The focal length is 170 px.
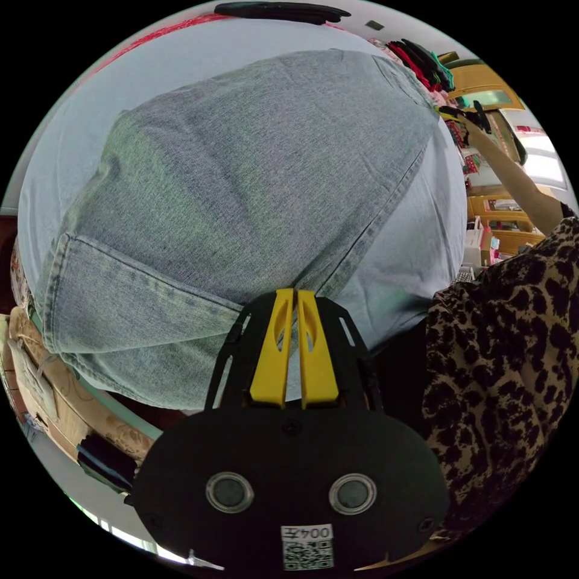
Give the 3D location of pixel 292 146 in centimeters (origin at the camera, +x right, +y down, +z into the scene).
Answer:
(0.1, -15.4, 13.6)

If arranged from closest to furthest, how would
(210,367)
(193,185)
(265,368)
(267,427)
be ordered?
(267,427)
(265,368)
(193,185)
(210,367)

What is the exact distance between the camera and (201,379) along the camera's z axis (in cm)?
15.8

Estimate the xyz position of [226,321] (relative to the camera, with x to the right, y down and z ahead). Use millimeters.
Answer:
(-58, 23, 144)

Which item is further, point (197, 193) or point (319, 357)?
point (197, 193)

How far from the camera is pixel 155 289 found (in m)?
0.12

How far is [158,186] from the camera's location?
97 millimetres

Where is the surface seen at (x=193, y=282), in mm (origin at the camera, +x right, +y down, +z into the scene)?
(-86, -12, 134)

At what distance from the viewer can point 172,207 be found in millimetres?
110

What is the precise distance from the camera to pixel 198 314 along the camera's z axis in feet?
0.44

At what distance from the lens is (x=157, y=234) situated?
112 mm

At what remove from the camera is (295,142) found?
0.14m

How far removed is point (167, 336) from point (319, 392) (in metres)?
0.14

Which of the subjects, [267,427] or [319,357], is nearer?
[267,427]

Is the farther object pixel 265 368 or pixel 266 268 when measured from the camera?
pixel 266 268

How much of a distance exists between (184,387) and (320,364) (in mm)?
171

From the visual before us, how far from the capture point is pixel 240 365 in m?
0.07

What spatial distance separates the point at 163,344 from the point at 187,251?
95 millimetres

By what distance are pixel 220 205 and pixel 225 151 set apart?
53 mm

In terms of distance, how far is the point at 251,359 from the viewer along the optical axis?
0.07 meters

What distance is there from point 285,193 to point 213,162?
7.3 centimetres

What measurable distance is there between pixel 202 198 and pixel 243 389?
14.3 centimetres

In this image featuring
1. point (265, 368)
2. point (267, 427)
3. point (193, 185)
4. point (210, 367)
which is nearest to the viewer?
point (267, 427)
